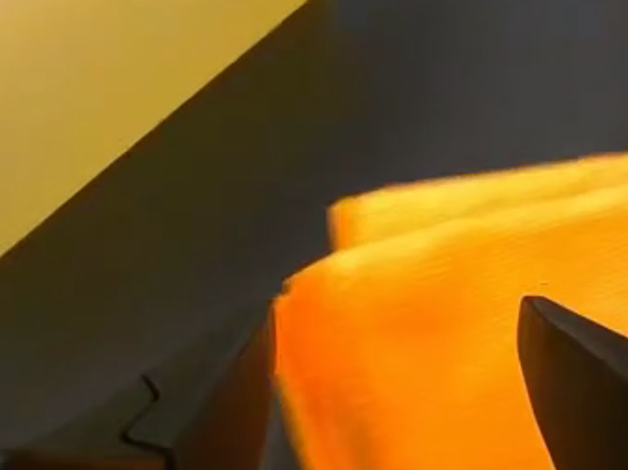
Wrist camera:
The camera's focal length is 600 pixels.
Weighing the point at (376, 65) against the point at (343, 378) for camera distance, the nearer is the point at (343, 378).
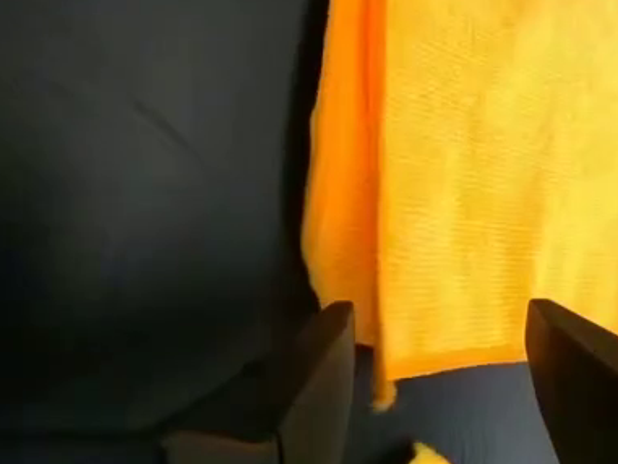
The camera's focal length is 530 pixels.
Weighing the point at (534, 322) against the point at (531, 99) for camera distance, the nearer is the point at (534, 322).
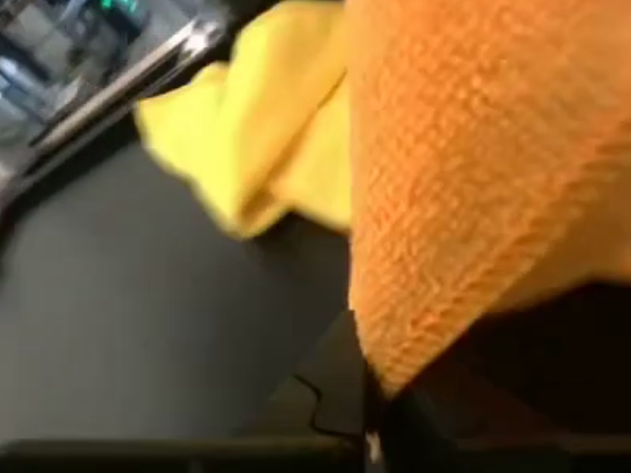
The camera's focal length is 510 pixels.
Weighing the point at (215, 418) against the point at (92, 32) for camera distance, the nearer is the point at (215, 418).
